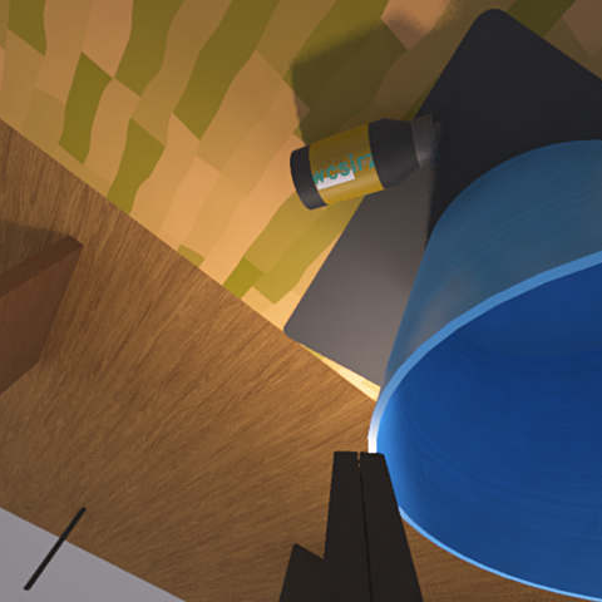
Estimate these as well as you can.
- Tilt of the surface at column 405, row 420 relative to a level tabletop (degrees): 82
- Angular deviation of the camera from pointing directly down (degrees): 39
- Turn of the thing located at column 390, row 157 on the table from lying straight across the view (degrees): 23
